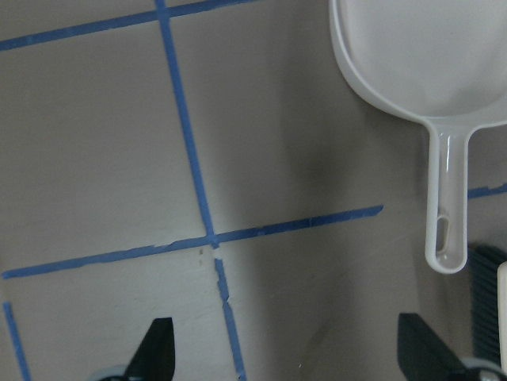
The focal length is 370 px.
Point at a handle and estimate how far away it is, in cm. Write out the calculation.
Position in the image: (447, 174)
Edge pixels: (445, 273), (450, 127)
Size in the image = √((450 − 445)² + (273 − 127)²) = 146 px
Physical size ≈ 13.1 cm
Distance = focal length × physical size ÷ size in the image = 370 × 13.1 ÷ 146 = 33.2 cm
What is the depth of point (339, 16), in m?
0.368
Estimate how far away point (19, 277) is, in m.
0.401
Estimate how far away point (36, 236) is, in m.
0.396
